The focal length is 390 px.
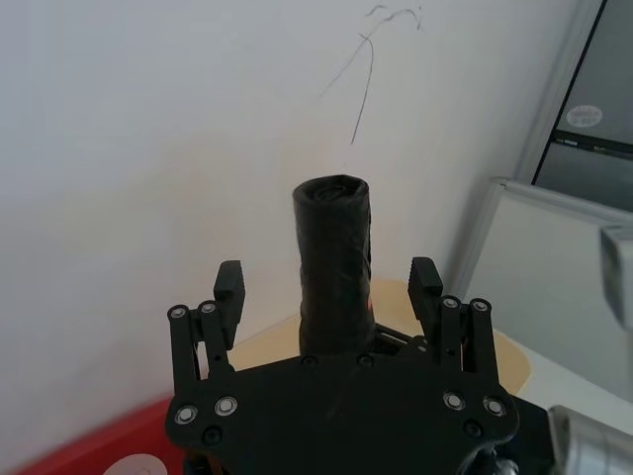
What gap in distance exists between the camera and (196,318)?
15.1cm

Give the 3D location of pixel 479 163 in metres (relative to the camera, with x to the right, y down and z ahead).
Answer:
(0.298, -0.137, 0.707)

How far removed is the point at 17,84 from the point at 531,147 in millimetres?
903

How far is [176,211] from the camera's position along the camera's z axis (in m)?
0.318

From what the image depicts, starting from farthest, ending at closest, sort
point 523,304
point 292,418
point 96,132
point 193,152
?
point 523,304, point 193,152, point 96,132, point 292,418

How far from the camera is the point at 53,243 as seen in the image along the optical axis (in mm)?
256

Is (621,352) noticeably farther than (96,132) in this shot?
Yes

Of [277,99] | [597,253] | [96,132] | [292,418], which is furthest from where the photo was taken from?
[597,253]

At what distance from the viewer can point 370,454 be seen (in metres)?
0.095

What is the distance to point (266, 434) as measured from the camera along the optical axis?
0.326 ft

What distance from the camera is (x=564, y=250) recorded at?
67.1 cm

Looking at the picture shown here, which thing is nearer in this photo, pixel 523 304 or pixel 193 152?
pixel 193 152

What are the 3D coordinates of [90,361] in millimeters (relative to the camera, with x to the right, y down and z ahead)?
(-182, 99, 311)

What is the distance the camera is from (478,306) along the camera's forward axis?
0.494ft

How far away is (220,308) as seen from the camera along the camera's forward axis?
15.5cm

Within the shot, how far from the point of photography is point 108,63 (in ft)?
0.778

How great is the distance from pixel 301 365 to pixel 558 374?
0.696 metres

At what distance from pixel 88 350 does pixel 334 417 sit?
0.908 feet

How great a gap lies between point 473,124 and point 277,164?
401 mm

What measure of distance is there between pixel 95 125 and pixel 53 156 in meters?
0.032

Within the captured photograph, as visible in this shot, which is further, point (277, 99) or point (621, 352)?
point (621, 352)

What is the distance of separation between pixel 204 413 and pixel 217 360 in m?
0.034

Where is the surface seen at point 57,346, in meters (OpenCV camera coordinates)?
(-0.191, 0.080, 0.285)
